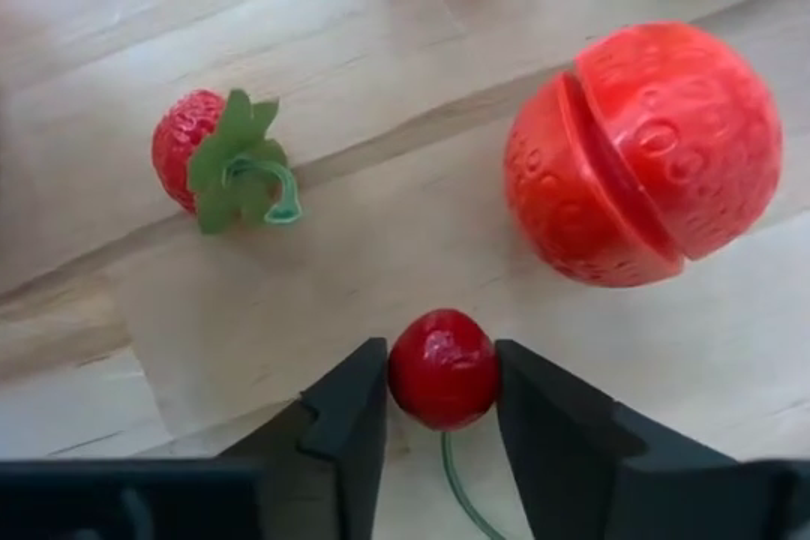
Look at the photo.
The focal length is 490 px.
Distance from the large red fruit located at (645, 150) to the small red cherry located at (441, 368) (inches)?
2 in.
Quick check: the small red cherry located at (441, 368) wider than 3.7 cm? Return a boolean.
False
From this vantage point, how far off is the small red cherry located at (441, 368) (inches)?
4 in.
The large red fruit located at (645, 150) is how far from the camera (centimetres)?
7 cm.
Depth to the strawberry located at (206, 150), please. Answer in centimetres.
9 cm.
